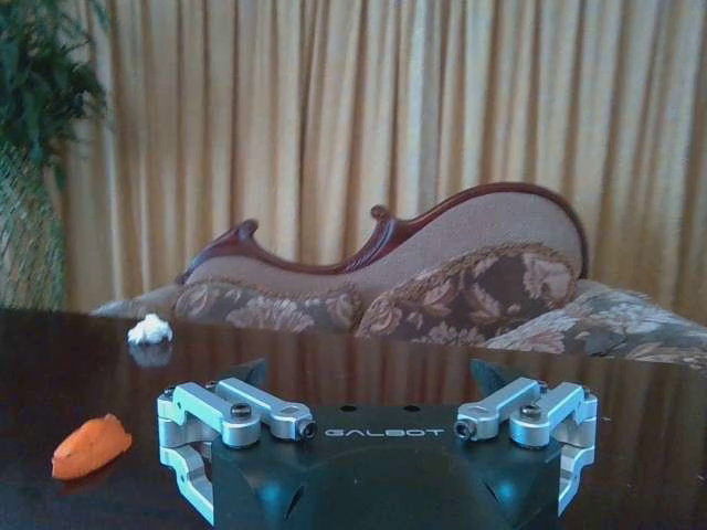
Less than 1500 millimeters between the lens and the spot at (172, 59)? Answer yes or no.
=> no
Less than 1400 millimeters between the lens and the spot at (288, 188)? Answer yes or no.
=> no
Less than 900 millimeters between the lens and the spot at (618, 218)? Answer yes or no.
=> no
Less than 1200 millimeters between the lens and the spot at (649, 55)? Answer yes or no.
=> no
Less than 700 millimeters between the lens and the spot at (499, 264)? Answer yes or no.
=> no
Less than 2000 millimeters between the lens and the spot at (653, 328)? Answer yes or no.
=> yes
